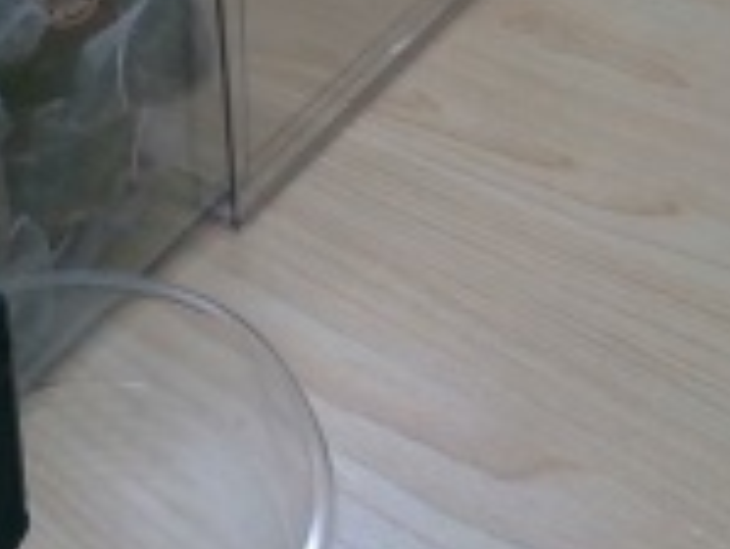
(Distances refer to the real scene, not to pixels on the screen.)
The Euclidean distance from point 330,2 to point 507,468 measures 5 inches.
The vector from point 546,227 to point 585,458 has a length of 3 inches.
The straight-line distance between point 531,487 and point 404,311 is 2 inches.
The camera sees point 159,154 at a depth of 10 inches.
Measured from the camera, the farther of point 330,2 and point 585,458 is point 330,2.
